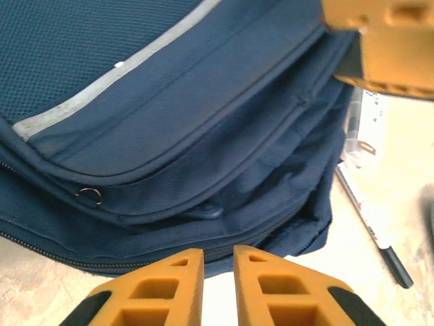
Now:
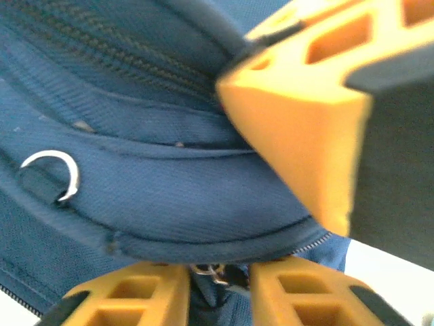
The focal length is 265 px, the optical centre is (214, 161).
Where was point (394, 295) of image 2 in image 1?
[396, 188]
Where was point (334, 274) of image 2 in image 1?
on the gripper
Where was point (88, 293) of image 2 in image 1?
on the gripper
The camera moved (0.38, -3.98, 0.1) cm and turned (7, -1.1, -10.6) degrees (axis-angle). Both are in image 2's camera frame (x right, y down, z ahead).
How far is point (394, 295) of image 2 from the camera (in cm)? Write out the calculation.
Match in image 1: (396, 188)
Lens distortion: small
Without the rotation = (396, 188) rotated by (-7, 1.1, 10.6) degrees = (397, 257)
Parallax in y = 257 − 295 = -38 px
Pixels from centre = 257 − 161 = 96 px
Depth = (focal length × move down − pixels from centre × move ahead) ÷ parallax = (265 × (-3.98) − 96 × 0.1) ÷ (-38) = (-1054.7 − 9.6) ÷ (-38) = -1064.3 ÷ (-38) = 28.0 cm
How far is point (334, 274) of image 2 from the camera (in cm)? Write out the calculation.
Match in image 1: it moves with the camera, so can't triangulate
Estimated depth ≈ 6.9 cm
